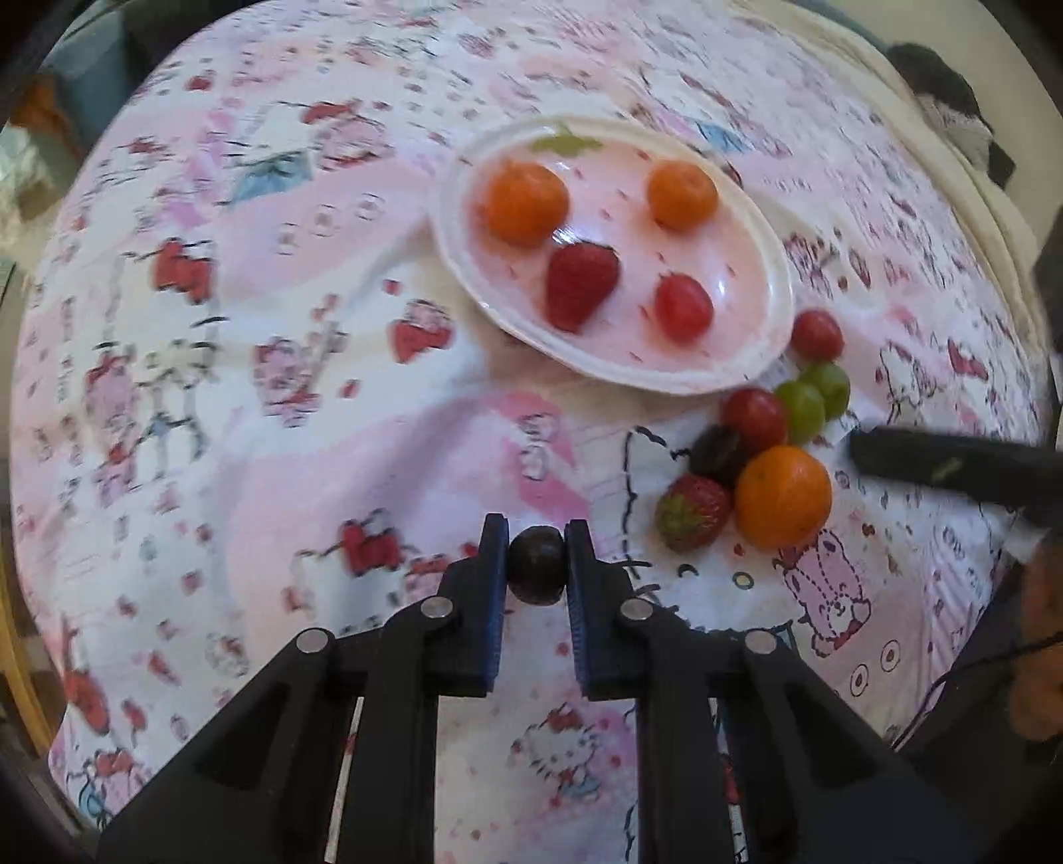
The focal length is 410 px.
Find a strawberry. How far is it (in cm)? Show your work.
Pixel: (580, 283)
Opposite edges: (544, 279), (610, 295)
Size in pixels = sqrt((610 - 544)^2 + (295 - 279)^2) = 68 px
Real size: about 3.0 cm
Depth = focal length * real size / size in pixels = 410 * 3.0 / 68 = 18.1 cm
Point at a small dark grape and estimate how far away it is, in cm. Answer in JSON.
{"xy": [535, 564], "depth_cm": 10.5}
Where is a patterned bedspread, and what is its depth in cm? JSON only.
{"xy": [265, 413], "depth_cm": 14.6}
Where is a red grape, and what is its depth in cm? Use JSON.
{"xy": [754, 418], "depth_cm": 16.1}
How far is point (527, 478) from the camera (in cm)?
15.5
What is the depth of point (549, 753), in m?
0.105
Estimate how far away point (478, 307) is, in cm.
16.3
